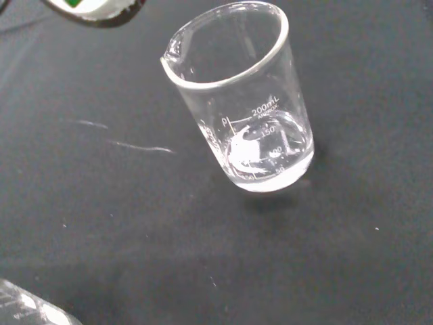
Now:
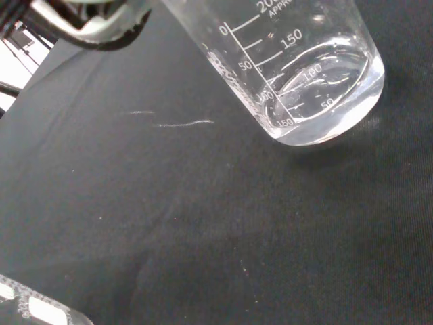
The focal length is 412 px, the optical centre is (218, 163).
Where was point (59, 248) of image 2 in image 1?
[21, 251]
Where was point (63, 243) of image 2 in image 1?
[24, 246]
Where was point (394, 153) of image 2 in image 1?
[319, 209]
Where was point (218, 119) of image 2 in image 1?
[177, 151]
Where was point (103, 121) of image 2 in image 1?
[47, 123]
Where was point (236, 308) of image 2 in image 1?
[210, 313]
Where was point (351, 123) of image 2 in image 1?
[290, 182]
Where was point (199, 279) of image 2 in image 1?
[176, 290]
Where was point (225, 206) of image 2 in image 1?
[193, 231]
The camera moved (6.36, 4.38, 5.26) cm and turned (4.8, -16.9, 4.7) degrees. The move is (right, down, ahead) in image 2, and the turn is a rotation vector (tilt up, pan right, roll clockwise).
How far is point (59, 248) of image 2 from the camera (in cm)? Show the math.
Match in image 1: (21, 251)
Lens distortion: small
Without the rotation = (21, 251) rotated by (-4.8, 16.9, -4.7) degrees = (161, 289)
Parallax in x = 161 - 59 = 102 px
Pixels from centre = 161 - 218 = -57 px
Depth = (focal length * move right - pixels from centre * move ahead) / parallax = (412 * 6.36 - (-57) * 5.26) / 102 = (2620.32 - (-299.82)) / 102 = 2920.14 / 102 = 28.6 cm
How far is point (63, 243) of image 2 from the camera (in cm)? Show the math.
Match in image 1: (24, 246)
Lens distortion: small
Without the rotation = (24, 246) rotated by (-4.8, 16.9, -4.7) degrees = (163, 284)
Parallax in x = 163 - 63 = 100 px
Pixels from centre = 163 - 218 = -55 px
Depth = (focal length * move right - pixels from centre * move ahead) / parallax = (412 * 6.36 - (-55) * 5.26) / 100 = (2620.32 - (-289.3)) / 100 = 2909.62 / 100 = 29.1 cm
